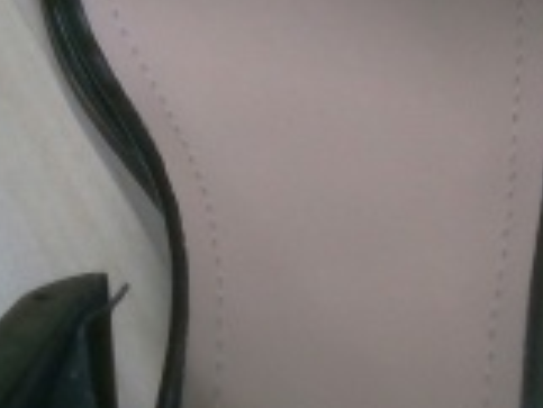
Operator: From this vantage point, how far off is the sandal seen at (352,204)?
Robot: approximately 0.102 m
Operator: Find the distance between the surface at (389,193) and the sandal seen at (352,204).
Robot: approximately 0.006 m
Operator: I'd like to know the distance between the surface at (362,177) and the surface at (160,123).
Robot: approximately 0.029 m
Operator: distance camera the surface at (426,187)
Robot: approximately 0.104 m
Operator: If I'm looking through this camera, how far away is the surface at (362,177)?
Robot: approximately 0.104 m
